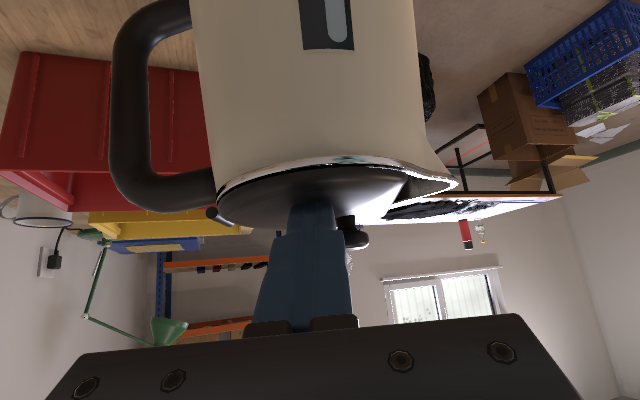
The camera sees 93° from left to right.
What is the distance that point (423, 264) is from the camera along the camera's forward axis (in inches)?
122.06

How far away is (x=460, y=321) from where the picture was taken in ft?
0.203

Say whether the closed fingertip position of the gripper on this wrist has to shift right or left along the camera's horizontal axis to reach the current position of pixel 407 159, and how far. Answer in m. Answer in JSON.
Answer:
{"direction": "right", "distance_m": 0.044}

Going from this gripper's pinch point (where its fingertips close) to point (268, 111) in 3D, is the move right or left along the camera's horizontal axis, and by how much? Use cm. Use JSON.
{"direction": "left", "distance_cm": 2.0}

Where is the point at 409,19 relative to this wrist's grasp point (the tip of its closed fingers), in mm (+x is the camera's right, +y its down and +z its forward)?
(53, -114, 19)

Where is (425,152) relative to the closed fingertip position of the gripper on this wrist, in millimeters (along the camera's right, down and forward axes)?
(58, -38, 9)

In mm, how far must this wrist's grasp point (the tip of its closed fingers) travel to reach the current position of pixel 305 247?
41

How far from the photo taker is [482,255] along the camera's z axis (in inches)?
132.79

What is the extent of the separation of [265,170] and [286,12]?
7.2 cm

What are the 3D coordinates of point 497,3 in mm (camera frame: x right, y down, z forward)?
(798, -884, 1381)

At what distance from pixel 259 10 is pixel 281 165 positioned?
0.074 metres

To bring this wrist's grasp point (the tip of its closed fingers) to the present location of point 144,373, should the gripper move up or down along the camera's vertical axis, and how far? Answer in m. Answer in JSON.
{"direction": "down", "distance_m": 0.021}

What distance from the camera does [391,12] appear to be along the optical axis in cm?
15.4

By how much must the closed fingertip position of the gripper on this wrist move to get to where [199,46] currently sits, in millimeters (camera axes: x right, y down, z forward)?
(-64, -98, 17)

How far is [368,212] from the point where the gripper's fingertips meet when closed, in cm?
4.2

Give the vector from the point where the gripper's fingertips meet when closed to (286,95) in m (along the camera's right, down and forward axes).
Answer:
(-0.012, -0.058, -0.021)

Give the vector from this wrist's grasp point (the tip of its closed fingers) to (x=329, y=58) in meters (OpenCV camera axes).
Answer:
(0.007, -0.075, -0.019)

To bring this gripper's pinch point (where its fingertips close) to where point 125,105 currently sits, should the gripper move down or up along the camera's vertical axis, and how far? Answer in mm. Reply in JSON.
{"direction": "up", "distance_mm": 74}

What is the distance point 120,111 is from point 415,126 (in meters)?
0.183

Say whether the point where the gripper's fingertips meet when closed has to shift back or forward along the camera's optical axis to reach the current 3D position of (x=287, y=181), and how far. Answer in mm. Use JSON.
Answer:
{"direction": "back", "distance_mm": 26}
